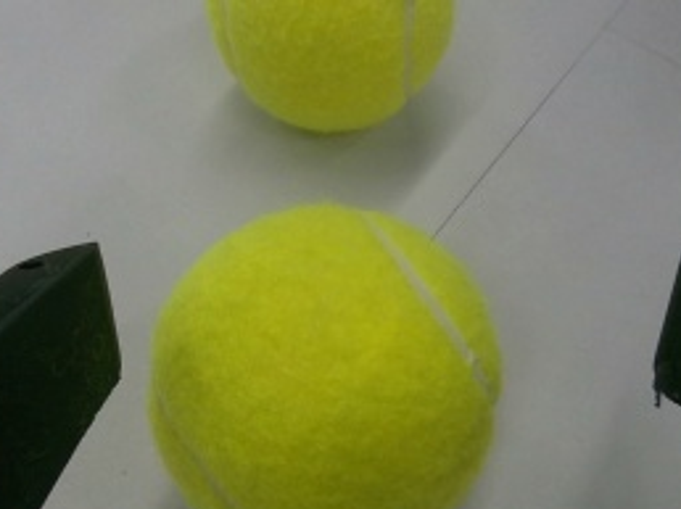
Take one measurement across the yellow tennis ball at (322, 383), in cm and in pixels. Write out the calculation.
Real span ≈ 5.7 cm
Opposite edges: (153, 354), (494, 414)
Apparent span = √((494 − 153)² + (414 − 354)²) = 346 px
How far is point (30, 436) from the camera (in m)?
0.070
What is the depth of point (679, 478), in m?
0.138
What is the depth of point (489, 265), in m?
0.160
